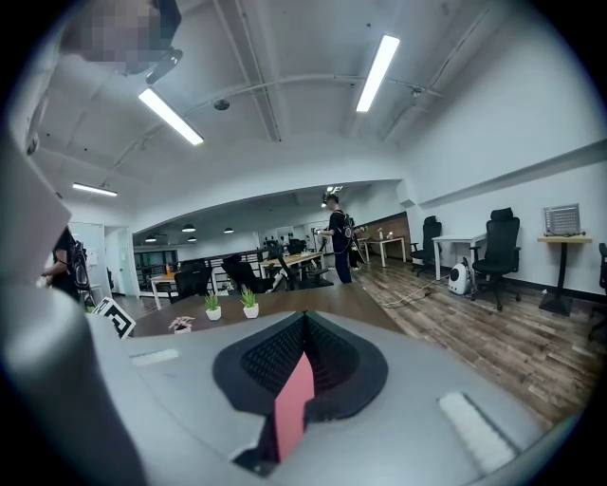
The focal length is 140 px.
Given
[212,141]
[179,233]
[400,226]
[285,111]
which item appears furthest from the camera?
[179,233]

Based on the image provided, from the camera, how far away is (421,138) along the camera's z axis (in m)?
1.933

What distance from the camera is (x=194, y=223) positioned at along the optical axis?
4.321m

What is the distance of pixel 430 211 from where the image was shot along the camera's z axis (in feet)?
7.742

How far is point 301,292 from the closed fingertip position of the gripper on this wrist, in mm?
691

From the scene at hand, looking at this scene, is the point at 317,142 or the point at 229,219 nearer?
the point at 317,142

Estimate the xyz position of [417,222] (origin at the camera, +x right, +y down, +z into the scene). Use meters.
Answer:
(2.449, -0.391, 2.695)

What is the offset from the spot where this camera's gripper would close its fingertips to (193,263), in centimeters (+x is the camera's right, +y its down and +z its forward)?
(-134.2, 22.1, 131.9)

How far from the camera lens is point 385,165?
2.696 metres

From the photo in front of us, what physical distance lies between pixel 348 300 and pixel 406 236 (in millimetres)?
3660

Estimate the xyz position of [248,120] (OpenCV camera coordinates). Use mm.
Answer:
(-1105, -2256, 2107)

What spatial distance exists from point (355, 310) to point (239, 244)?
4.689m

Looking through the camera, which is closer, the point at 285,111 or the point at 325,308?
the point at 325,308

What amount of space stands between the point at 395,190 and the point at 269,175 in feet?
10.213

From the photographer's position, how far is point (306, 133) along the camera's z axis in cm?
271.0

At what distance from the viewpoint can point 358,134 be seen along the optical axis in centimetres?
269.0

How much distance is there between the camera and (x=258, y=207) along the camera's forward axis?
4.661 metres

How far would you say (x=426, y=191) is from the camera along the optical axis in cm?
225.8

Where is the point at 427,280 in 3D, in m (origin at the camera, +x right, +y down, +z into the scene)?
(2.095, 0.701, 2.016)

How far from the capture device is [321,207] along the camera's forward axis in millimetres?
4798

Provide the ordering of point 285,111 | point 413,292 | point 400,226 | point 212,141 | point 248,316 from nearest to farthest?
point 248,316, point 413,292, point 285,111, point 212,141, point 400,226

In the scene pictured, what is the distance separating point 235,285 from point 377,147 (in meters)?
3.928

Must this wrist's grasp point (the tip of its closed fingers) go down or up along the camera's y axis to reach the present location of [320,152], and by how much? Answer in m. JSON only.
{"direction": "up", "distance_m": 1.899}

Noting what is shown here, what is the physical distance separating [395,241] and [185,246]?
282.66 inches

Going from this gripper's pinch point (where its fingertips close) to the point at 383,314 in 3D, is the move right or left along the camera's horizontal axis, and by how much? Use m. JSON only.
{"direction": "right", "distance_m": 0.257}

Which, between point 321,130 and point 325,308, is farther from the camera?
point 321,130

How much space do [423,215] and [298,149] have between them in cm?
302.6
